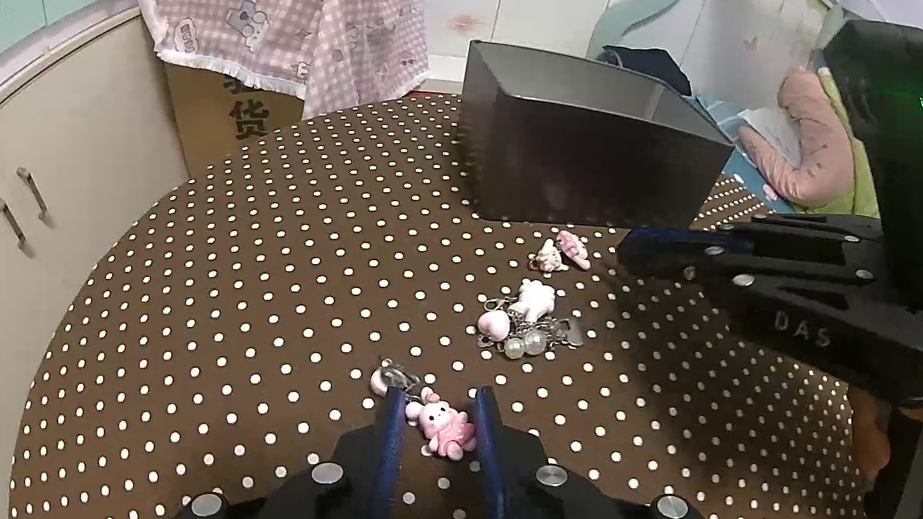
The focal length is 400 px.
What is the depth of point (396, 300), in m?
0.16
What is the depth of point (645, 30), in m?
1.15
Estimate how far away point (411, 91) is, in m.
1.12
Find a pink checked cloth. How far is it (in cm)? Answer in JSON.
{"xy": [312, 14], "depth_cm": 56.9}
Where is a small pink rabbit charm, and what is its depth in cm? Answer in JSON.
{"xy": [572, 246], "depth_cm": 18.4}
